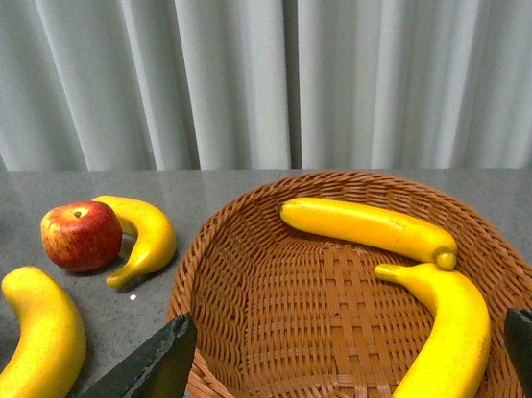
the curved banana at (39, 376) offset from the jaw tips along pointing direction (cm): 8.3
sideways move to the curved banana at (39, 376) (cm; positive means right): -17.5
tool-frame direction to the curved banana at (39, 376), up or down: down
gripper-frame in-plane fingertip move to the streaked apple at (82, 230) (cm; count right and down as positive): -22.1, 10.6
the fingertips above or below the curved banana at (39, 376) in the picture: above
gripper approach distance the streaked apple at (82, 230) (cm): 23.4
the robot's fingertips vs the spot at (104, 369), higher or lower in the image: higher
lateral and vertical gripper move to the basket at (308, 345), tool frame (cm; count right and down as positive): -0.8, 14.6
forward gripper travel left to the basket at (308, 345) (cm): 13.0
